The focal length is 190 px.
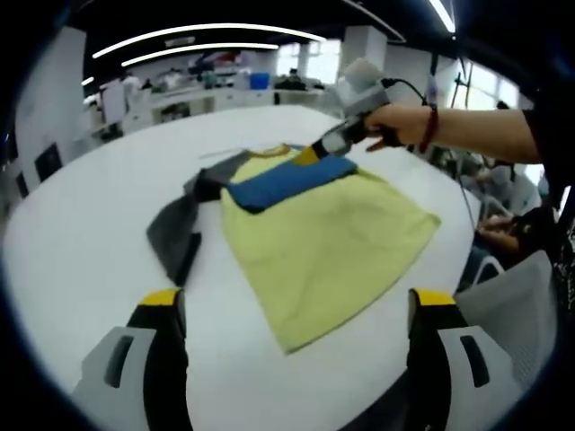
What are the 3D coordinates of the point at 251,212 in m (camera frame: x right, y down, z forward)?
(-0.068, 0.002, 0.291)

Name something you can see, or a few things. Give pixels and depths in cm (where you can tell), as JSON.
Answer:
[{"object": "round white table", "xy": [81, 241]}, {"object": "yellow T-shirt", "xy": [323, 241], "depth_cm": 26.2}, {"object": "seated person", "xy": [508, 225]}]

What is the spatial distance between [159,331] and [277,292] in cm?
15.4

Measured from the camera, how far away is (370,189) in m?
0.383

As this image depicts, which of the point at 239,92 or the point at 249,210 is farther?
the point at 239,92

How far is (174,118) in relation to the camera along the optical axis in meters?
3.473

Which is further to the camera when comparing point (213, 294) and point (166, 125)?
point (166, 125)

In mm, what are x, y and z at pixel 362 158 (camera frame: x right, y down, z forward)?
(198, -153, 519)

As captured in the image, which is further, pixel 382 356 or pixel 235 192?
pixel 235 192

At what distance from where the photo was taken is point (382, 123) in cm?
22.8

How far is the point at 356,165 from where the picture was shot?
44.1cm

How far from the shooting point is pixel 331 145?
0.275 metres

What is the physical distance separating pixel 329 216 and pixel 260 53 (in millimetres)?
6681

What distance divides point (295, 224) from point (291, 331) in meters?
0.156

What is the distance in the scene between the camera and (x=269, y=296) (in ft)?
0.633

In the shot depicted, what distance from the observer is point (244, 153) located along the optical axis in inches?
17.62

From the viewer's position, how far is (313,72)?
179.59 inches

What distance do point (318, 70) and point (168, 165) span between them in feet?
18.765
